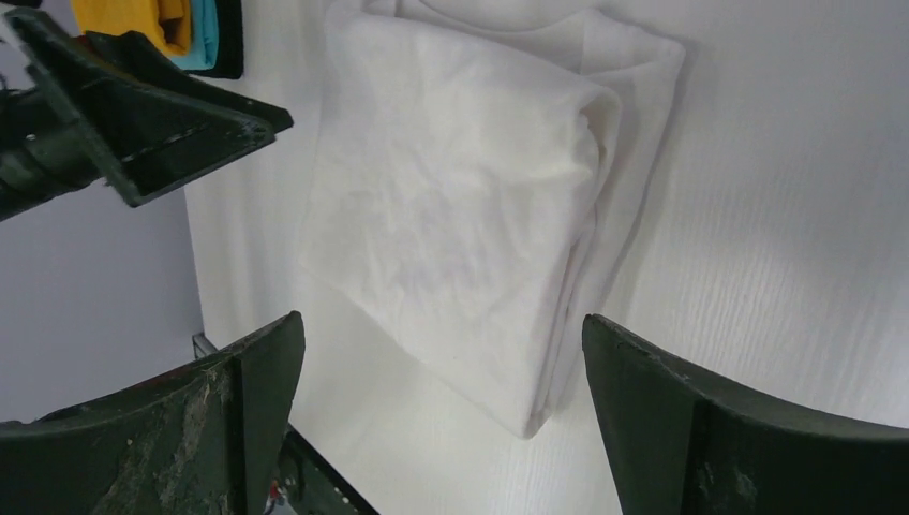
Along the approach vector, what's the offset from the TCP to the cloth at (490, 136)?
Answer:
It's 13 cm.
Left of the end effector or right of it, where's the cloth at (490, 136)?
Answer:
Easy: right.
